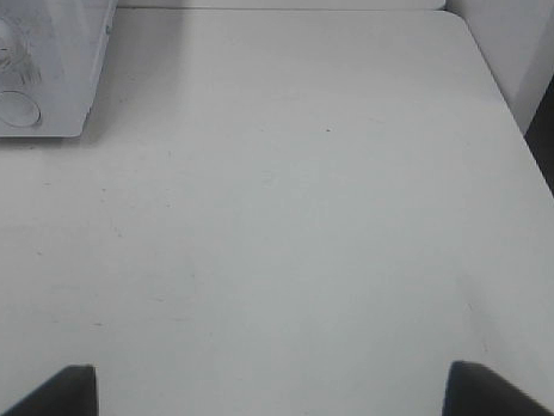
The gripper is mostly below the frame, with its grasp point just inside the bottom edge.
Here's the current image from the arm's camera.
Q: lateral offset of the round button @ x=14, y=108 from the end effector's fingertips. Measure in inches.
7.8 in to the left, approximately.
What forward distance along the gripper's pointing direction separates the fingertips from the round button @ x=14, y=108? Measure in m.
0.396 m from the fingertips.
